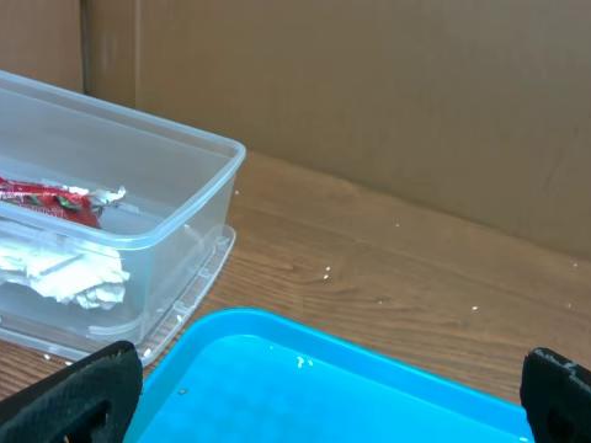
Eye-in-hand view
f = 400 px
- Is the distance from the camera to the point at (528,198) greater than the distance to the point at (495,358)? Answer in JSON.
- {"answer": true}
- Is the distance from the camera to the point at (60,355) greater than the distance to the point at (553,103)? Answer in JSON.
- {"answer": false}
- Is the distance from the camera to the point at (33,39) greater than the distance to the point at (214,164)? Answer in JSON.
- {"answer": true}
